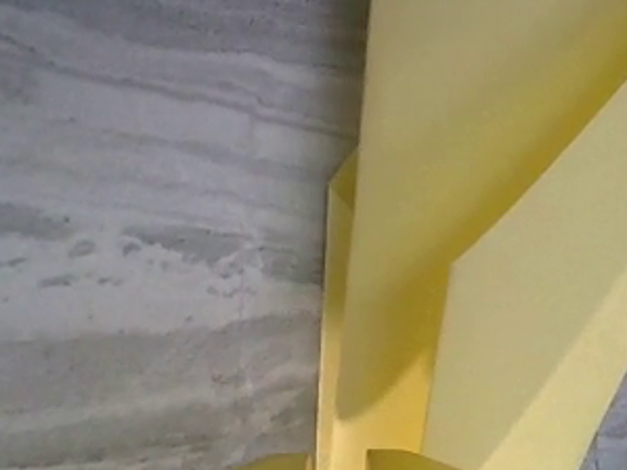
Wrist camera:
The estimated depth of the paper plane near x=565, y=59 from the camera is 114 mm.
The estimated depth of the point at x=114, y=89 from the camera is 86 mm.
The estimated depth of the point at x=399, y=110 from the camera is 103 mm.
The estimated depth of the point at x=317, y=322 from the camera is 106 mm.
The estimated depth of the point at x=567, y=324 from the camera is 122 mm.
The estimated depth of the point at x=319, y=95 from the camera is 99 mm.
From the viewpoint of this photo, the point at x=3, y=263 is 83 mm away.
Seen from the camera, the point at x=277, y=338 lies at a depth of 103 mm.
